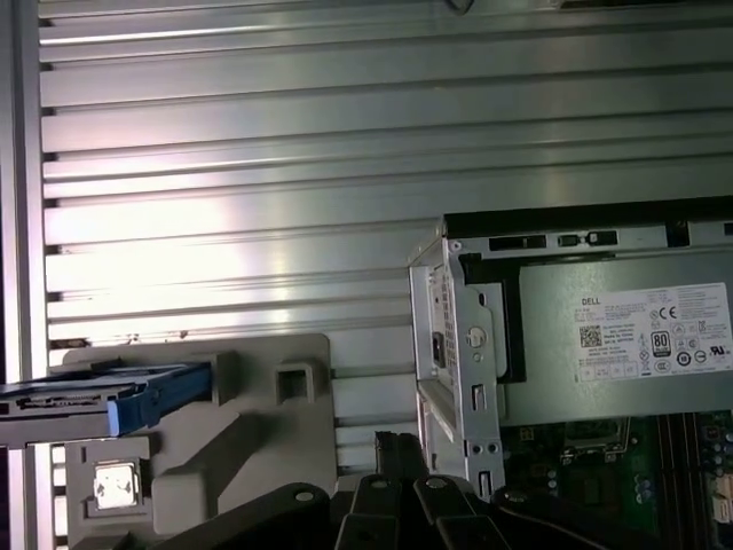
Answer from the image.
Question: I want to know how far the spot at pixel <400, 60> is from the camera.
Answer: 15 inches

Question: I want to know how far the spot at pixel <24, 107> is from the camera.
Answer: 15 inches

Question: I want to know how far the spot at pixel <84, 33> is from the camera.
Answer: 15 inches

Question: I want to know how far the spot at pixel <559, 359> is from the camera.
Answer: 9 inches

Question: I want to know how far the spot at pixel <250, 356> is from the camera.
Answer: 15 inches

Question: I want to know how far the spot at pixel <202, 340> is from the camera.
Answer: 15 inches

